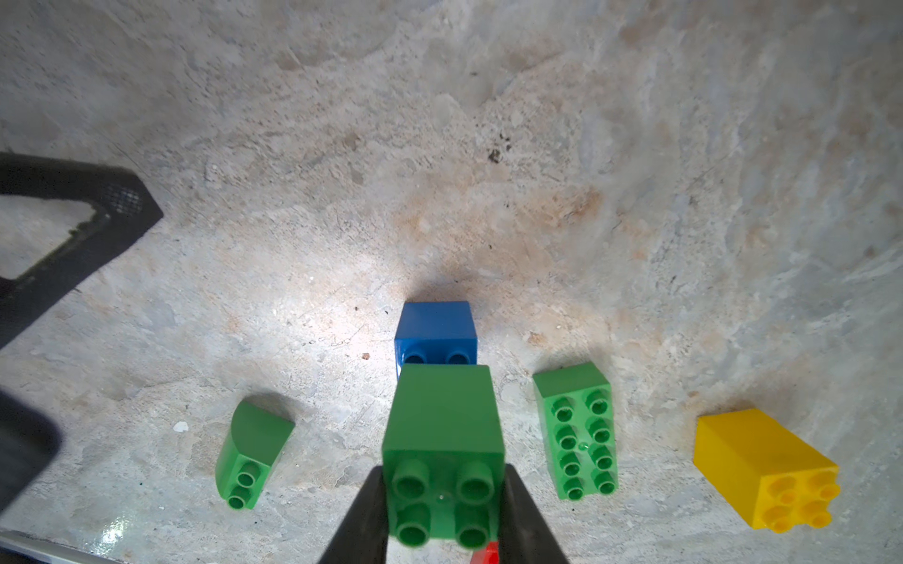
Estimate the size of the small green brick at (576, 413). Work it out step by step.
Physical span ≈ 6.5 cm
Opposite edges: (569, 367), (590, 493)
Span in pixels = √((590 − 569)² + (493 − 367)²) = 128 px
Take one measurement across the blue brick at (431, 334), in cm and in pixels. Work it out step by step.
Physical span ≈ 3.2 cm
Opposite edges: (395, 338), (475, 330)
Span in pixels = √((475 − 395)² + (338 − 330)²) = 80 px
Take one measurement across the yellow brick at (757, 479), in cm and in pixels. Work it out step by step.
Physical span ≈ 4.5 cm
Opposite edges: (736, 510), (791, 433)
Span in pixels = √((791 − 736)² + (510 − 433)²) = 95 px
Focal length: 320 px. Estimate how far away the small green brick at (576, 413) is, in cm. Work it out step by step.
Distance = focal length × physical span ÷ span in pixels = 320 × 6.5 ÷ 128 = 16.2 cm
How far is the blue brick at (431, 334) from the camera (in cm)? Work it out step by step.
Distance = focal length × physical span ÷ span in pixels = 320 × 3.2 ÷ 80 = 12.8 cm
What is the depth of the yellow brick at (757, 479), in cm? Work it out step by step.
Distance = focal length × physical span ÷ span in pixels = 320 × 4.5 ÷ 95 = 15.2 cm
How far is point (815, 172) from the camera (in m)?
0.14
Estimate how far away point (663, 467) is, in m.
0.19
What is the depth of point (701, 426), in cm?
17.5
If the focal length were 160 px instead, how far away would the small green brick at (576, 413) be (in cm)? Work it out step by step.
Distance = focal length × physical span ÷ span in pixels = 160 × 6.5 ÷ 128 = 8.1 cm
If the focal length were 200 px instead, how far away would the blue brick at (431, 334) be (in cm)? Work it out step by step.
Distance = focal length × physical span ÷ span in pixels = 200 × 3.2 ÷ 80 = 8.0 cm
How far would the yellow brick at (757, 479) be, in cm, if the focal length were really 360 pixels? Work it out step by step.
Distance = focal length × physical span ÷ span in pixels = 360 × 4.5 ÷ 95 = 17.1 cm
